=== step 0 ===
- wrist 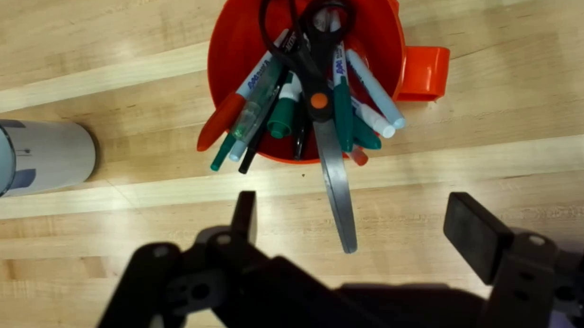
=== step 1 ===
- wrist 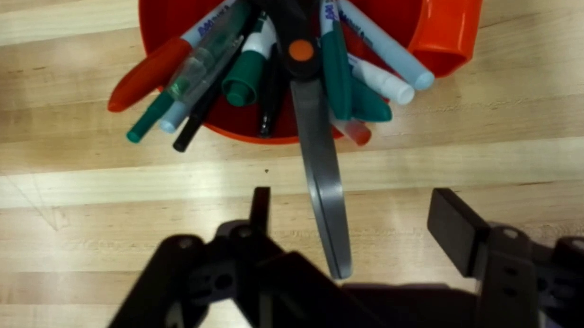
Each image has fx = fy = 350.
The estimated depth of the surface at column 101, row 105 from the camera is 0.267 metres.
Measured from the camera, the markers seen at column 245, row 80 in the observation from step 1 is 0.163 metres away.
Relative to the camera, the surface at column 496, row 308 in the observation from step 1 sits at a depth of 0.077 metres.
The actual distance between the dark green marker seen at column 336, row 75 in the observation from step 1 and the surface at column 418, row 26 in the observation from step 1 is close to 0.043 metres.
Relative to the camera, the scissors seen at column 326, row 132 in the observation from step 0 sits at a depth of 0.224 metres.
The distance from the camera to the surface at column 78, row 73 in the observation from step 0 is 0.384 metres.
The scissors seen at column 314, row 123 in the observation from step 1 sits 0.145 metres from the camera.
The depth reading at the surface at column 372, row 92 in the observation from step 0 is 0.221 metres.
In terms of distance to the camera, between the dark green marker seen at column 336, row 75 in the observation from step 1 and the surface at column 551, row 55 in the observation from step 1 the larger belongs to the surface at column 551, row 55 in the observation from step 1.
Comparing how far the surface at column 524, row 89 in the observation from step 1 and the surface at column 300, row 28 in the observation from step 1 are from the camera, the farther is the surface at column 524, row 89 in the observation from step 1.
